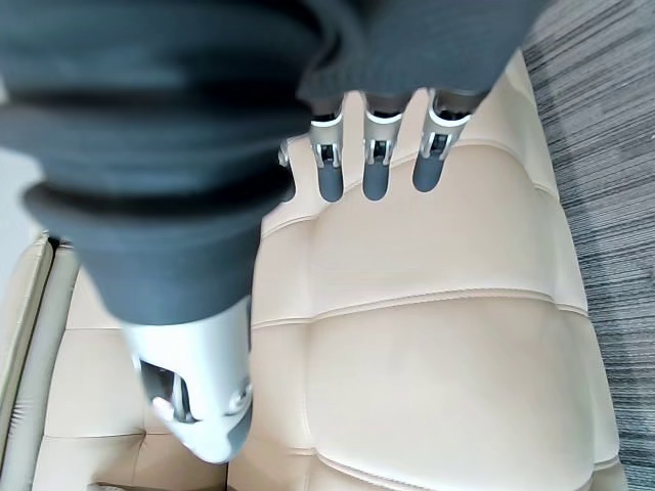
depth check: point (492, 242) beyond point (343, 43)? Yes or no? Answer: Yes
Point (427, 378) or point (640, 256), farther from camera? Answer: Point (640, 256)
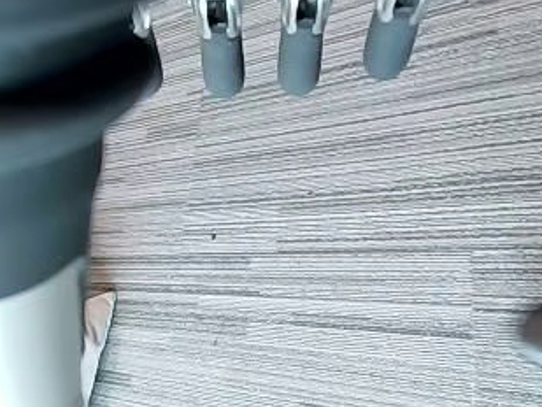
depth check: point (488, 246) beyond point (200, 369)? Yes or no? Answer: No
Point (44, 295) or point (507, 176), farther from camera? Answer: Point (507, 176)
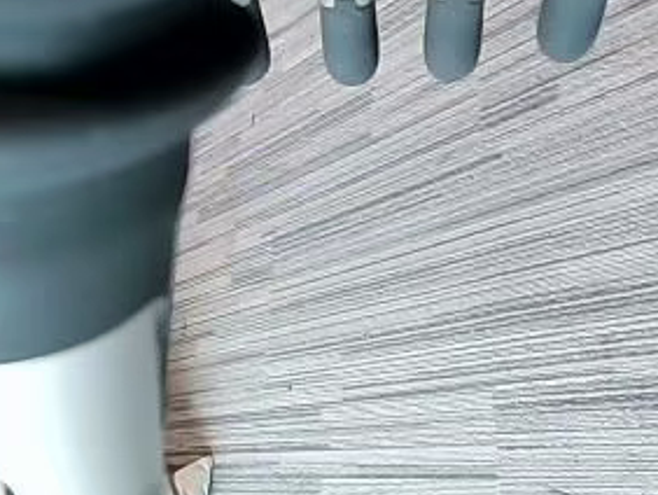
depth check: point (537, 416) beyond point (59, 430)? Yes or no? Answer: Yes
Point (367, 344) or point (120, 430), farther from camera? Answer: Point (367, 344)
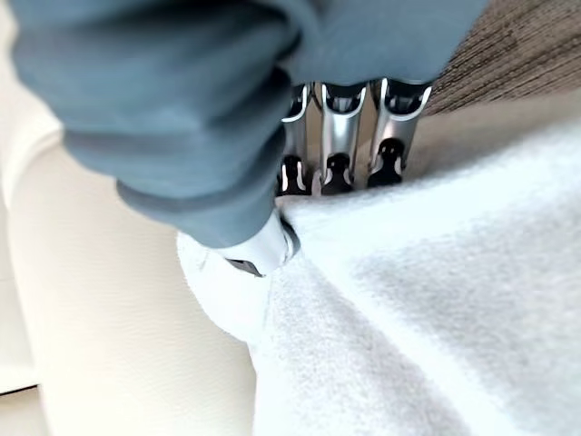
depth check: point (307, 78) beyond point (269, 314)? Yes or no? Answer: No
